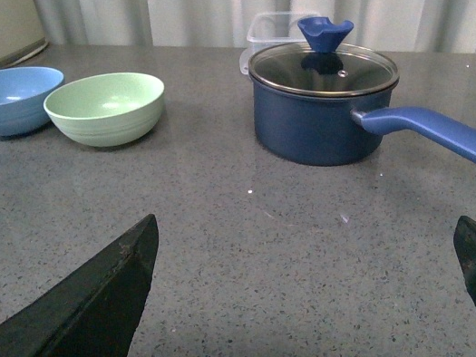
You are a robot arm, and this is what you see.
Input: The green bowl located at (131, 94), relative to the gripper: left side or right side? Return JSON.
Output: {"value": "left"}
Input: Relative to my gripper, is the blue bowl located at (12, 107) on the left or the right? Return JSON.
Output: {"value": "left"}
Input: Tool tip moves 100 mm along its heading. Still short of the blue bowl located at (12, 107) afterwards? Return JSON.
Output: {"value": true}
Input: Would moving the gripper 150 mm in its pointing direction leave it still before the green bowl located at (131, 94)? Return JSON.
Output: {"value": true}
